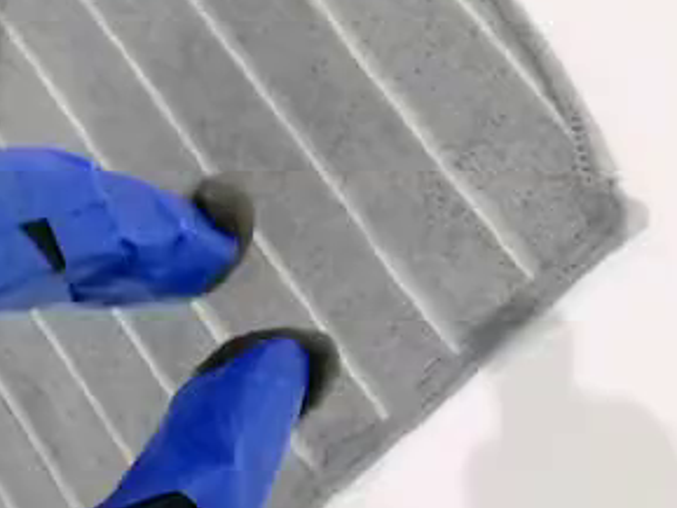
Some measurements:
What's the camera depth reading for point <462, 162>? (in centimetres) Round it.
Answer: About 22 cm from the camera.
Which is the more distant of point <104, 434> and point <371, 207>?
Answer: The more distant is point <104, 434>.
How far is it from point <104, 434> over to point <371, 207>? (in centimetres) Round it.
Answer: I get 11 cm.
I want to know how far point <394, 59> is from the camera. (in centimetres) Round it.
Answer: Close to 22 cm.
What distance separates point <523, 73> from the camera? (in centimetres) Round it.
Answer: Estimated at 21 cm.
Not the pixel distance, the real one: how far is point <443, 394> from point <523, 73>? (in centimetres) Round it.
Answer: That's roughly 7 cm.
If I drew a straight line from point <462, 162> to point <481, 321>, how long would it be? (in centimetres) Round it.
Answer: Roughly 3 cm in a straight line.
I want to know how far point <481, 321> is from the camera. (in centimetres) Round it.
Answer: Depth: 22 cm.
